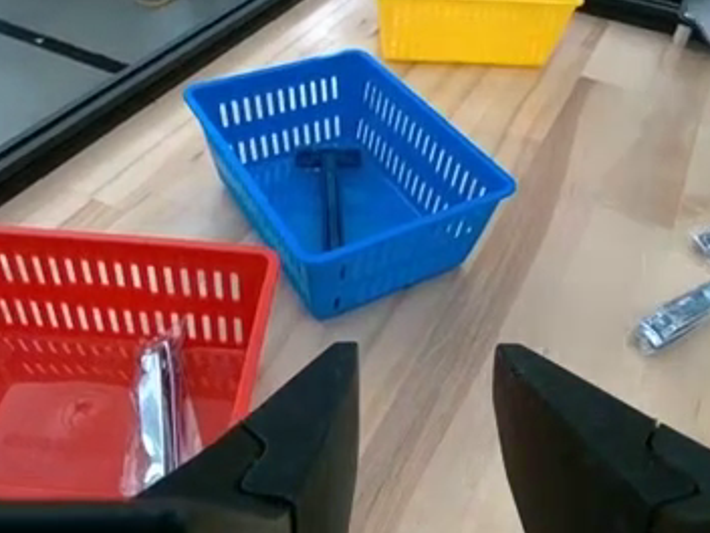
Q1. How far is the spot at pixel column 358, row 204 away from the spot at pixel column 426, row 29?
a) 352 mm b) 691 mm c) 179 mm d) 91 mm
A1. c

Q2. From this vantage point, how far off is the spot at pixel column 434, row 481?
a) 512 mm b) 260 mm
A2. b

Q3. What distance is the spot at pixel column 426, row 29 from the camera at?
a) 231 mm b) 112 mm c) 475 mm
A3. c

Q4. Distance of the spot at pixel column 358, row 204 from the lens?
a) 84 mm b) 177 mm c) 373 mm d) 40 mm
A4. c

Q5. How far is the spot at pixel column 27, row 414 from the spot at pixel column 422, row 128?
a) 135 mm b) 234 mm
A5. b

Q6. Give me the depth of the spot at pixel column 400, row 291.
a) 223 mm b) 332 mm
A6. b

